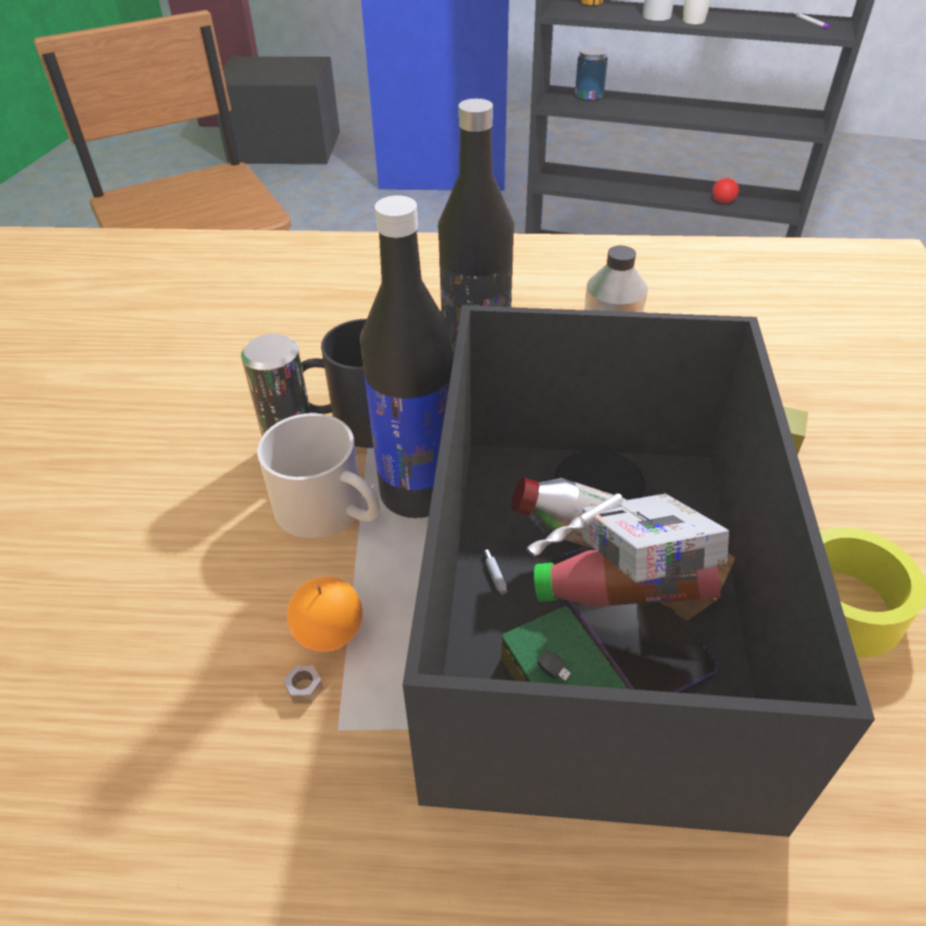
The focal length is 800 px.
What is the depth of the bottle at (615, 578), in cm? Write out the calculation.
Real size ≈ 13.9 cm
Opposite edges: (534, 578), (718, 578)
Apparent size = 718 - 534 = 184 px
Distance from the camera = focal length · real size / apparent size = 800 · 13.9 / 184 = 60.4 cm
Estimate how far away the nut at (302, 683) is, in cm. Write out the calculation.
Real size ≈ 3.2 cm
Opposite edges: (294, 666), (312, 702)
Apparent size = √((312 - 294)² + (702 - 666)²) = 40 px
Distance from the camera = focal length · real size / apparent size = 800 · 3.2 / 40 = 64.0 cm
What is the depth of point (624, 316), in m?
0.706
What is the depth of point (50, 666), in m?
0.660
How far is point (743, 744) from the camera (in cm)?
46.9
